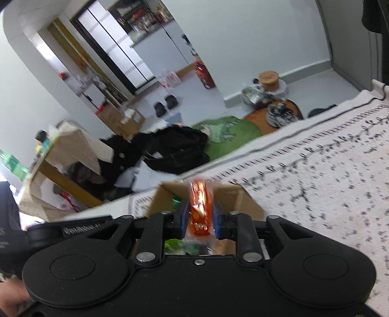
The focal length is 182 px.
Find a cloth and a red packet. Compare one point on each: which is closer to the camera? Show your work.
Cloth: pixel (316, 170), depth ≈ 25.0 cm
Red packet: pixel (200, 207), depth ≈ 12.5 cm
Comparison: 12.5 < 25.0
Closer to the camera: red packet
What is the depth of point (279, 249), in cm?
6.2
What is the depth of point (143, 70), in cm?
262.7
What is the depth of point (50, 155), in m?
0.920
